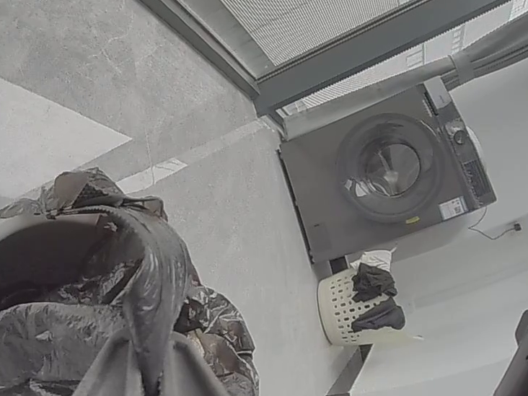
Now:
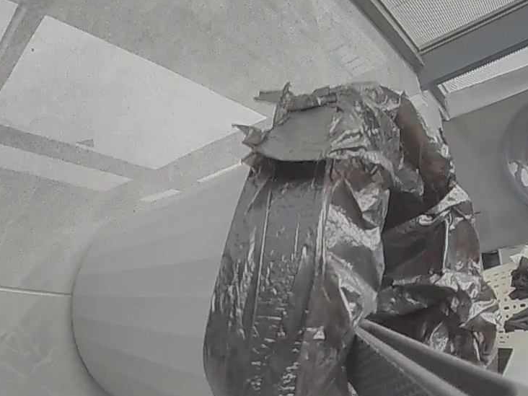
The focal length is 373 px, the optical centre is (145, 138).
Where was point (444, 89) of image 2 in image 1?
[284, 112]
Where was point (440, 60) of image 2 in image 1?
[278, 87]
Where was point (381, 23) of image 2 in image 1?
[215, 57]
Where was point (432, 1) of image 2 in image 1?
[265, 34]
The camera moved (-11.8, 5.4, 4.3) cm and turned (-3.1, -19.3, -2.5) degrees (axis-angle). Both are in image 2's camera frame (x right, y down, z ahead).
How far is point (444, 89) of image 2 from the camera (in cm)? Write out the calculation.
Match in image 1: (284, 112)
Lens distortion: too large to triangulate
Depth by eye ≈ 147.3 cm
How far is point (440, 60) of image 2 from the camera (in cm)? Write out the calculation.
Match in image 1: (278, 87)
Lens distortion: too large to triangulate
Depth by eye ≈ 131.0 cm
